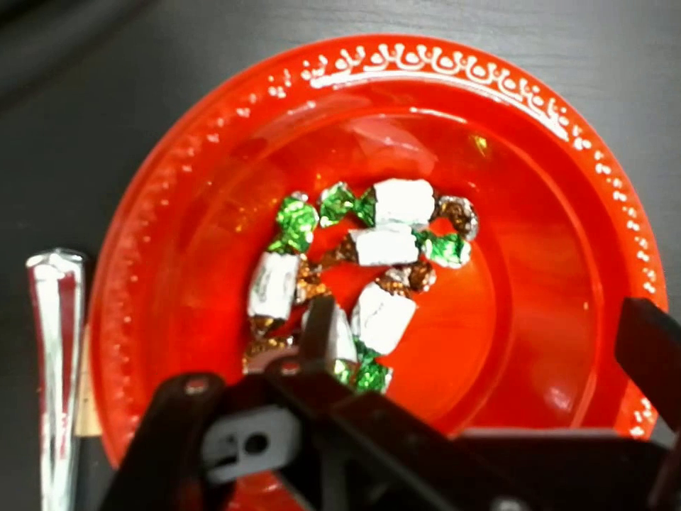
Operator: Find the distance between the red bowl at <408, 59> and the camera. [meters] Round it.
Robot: About 0.15 meters from the camera.
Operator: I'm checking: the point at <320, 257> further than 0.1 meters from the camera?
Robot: Yes.
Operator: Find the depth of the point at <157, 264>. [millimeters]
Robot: 141 millimeters, roughly.
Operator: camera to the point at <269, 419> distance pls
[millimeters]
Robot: The point at <269, 419> sits about 113 millimeters away.
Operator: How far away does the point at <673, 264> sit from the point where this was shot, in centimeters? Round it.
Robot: Approximately 23 centimeters.
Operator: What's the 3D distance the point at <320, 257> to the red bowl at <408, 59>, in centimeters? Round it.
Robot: 7 centimeters
